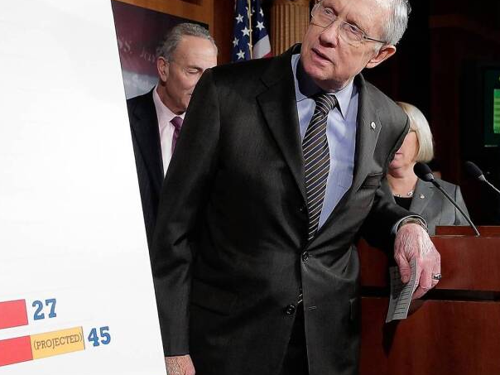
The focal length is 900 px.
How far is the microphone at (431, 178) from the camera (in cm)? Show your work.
Edge pixels: (417, 162), (475, 234)
Physical span parallel to the image plane ≈ 24.7 cm
Span in the image = √((475 − 417)² + (234 − 162)²) = 92 px
Distance from the camera = focal length × physical span / span in the image = 900 × 24.7 / 92 = 241.6 cm
